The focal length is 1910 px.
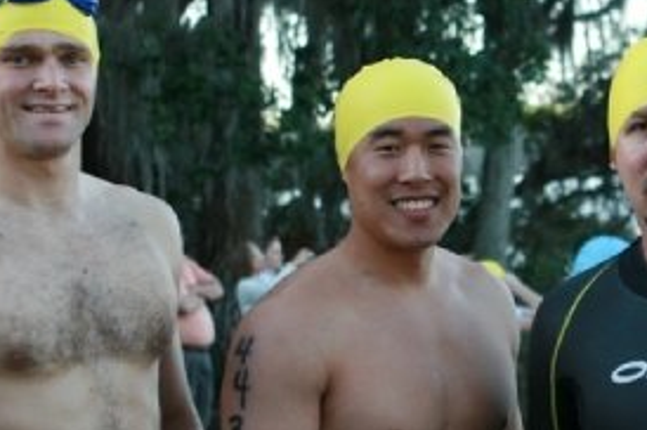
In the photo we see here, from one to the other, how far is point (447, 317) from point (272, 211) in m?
13.2

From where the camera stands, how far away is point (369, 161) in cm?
355

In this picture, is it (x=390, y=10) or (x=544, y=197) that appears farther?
(x=544, y=197)

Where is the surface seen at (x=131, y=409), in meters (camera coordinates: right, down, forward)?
(-0.34, 0.34, 3.40)

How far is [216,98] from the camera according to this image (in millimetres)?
13208

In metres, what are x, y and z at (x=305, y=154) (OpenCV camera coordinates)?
(-0.13, -0.43, 13.81)

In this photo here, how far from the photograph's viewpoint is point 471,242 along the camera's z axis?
20769 millimetres

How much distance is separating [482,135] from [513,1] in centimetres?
109

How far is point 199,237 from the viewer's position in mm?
14443

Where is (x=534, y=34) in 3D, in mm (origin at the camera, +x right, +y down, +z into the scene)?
(1733, -1484, 15608)

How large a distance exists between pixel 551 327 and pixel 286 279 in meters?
0.58

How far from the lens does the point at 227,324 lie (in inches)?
563

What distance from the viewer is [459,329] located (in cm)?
361

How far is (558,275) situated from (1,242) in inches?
698

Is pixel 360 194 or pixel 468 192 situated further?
pixel 468 192

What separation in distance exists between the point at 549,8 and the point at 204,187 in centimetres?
665

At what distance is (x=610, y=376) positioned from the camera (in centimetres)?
311

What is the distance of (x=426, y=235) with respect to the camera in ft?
11.6

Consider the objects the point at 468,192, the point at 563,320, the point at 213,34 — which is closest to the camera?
the point at 563,320

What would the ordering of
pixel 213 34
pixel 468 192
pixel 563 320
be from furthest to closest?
pixel 468 192, pixel 213 34, pixel 563 320

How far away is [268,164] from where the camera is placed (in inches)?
547

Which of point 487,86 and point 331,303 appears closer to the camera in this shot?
point 331,303

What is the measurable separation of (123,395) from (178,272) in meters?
0.40
